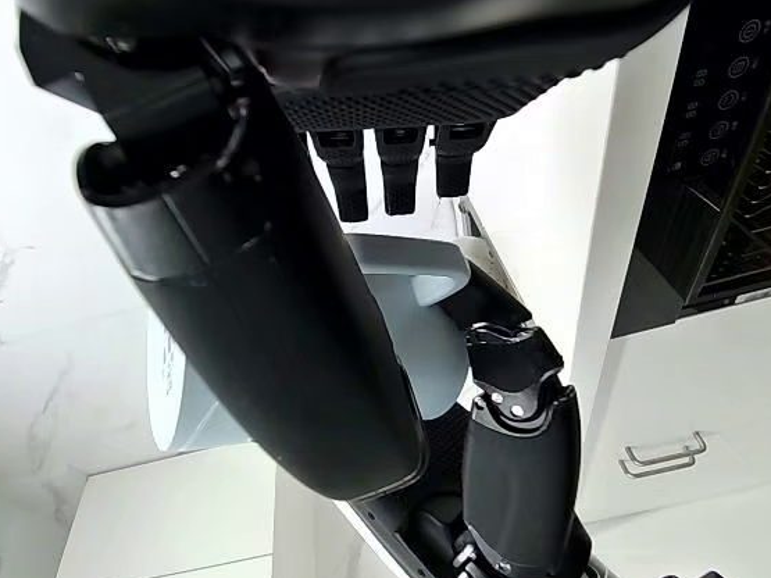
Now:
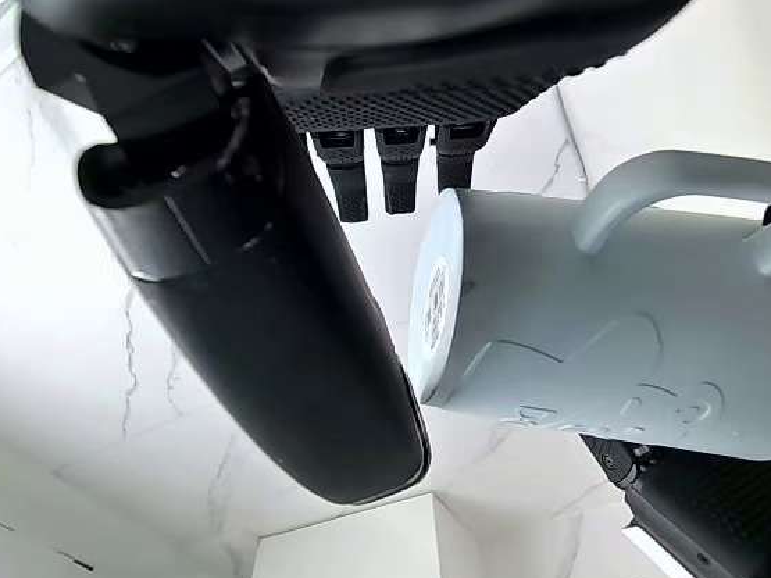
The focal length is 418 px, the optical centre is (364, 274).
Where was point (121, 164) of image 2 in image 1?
on the gripper
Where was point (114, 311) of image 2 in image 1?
out of view
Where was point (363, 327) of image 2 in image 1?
on the gripper
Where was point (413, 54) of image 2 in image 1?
on the gripper
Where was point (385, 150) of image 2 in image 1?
on the gripper
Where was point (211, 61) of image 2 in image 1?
on the gripper
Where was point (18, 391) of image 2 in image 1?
out of view
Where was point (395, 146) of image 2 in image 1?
on the gripper
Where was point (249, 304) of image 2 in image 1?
on the gripper
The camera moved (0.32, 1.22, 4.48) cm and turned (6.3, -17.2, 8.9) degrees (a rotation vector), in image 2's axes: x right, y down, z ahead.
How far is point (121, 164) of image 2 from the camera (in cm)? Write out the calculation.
Match in image 1: it moves with the camera, so can't triangulate
Depth by eye ≈ 5.7 cm
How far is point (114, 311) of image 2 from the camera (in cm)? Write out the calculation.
Match in image 1: out of view, so can't triangulate
Depth by eye ≈ 94.1 cm
